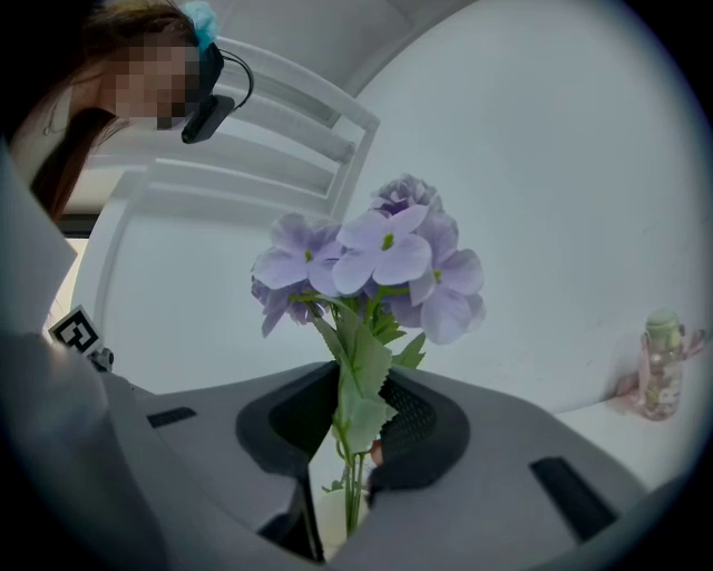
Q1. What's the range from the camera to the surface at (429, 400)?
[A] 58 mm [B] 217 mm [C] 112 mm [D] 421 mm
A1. A

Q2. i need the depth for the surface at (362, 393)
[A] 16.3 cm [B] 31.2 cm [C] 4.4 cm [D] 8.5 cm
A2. D

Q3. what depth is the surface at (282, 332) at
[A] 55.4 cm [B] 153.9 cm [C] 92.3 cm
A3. A

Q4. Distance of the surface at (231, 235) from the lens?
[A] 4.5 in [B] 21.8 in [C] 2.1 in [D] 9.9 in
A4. B

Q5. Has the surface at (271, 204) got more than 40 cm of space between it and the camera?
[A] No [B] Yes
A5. B

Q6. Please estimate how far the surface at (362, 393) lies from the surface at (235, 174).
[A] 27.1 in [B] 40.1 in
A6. B

